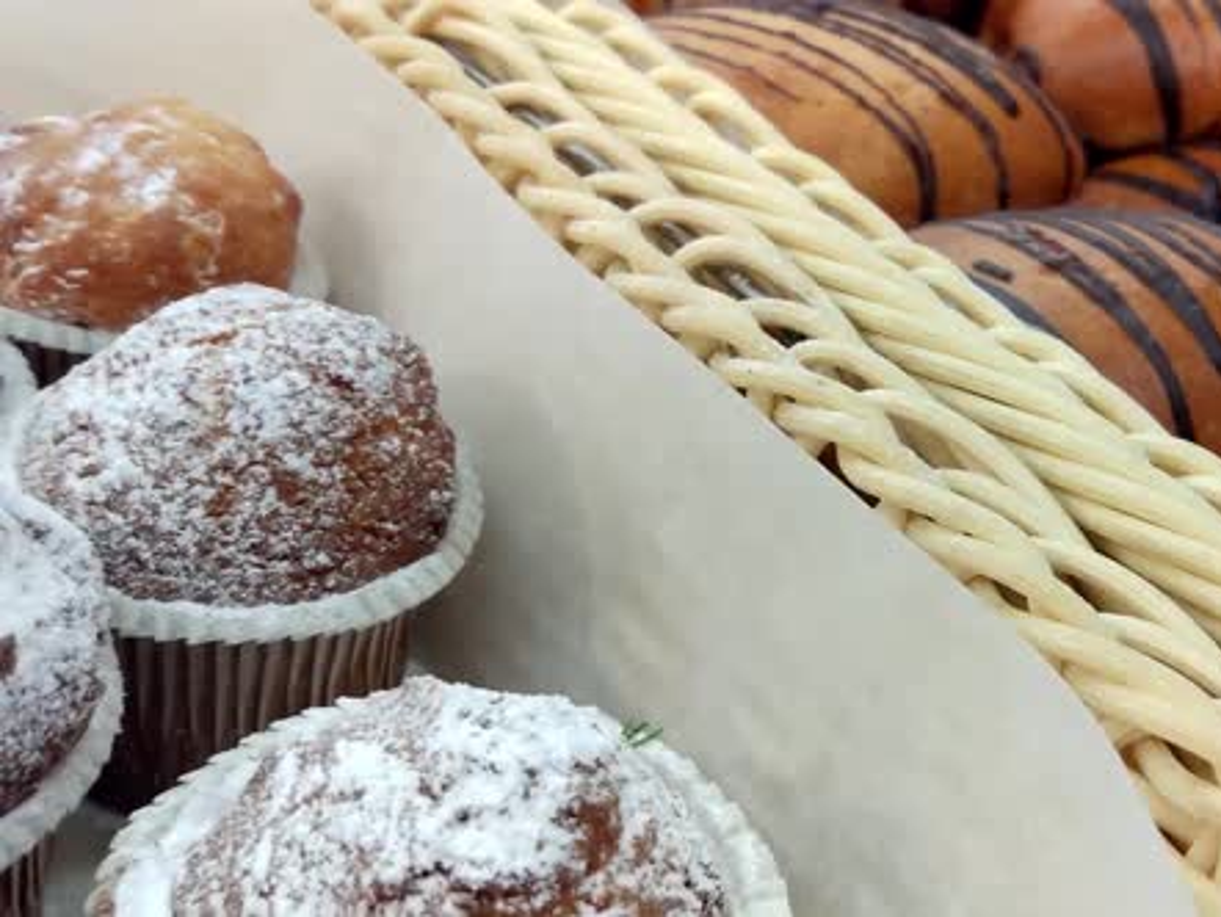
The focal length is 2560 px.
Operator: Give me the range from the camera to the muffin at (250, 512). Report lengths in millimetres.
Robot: ~376 mm
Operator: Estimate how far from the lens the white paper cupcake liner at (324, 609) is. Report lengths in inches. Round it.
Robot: ~15 in
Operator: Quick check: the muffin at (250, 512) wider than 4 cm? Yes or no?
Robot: yes
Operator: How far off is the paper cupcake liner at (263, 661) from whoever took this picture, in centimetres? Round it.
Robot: ~38 cm
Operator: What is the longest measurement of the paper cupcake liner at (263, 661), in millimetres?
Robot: ~70 mm
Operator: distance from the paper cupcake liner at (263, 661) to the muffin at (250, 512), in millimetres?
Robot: ~24 mm
